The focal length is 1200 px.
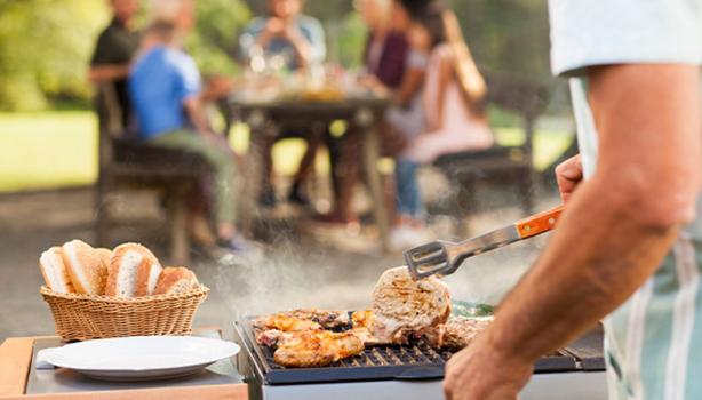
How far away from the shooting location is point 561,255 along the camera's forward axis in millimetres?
1264

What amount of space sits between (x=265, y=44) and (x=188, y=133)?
5.95ft

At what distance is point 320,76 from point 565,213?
6.75 m

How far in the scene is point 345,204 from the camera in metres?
8.67

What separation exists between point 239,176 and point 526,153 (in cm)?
187

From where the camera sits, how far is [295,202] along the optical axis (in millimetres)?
9148

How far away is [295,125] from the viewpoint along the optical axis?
29.2ft

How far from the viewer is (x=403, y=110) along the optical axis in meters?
8.32

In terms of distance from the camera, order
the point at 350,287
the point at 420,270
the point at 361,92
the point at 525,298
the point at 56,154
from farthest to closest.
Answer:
the point at 56,154, the point at 361,92, the point at 350,287, the point at 420,270, the point at 525,298

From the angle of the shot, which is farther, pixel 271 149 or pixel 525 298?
pixel 271 149

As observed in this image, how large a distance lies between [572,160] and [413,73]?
6402mm

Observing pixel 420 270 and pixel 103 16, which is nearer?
pixel 420 270

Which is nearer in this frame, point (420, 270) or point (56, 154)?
point (420, 270)

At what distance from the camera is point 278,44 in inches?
354

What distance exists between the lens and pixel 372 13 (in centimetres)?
889

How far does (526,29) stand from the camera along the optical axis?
12.7 meters

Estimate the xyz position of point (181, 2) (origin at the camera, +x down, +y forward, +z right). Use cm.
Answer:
(-121, 735, -104)

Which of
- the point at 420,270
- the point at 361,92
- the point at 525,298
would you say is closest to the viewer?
the point at 525,298

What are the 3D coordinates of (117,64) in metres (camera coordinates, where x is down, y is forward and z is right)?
(-0.90, 7.93, -1.55)

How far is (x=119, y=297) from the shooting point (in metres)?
2.34

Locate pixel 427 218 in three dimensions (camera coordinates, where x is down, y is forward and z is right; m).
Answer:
(0.14, 8.60, 0.55)

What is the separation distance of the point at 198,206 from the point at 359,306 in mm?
1947

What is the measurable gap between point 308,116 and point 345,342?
5497 millimetres
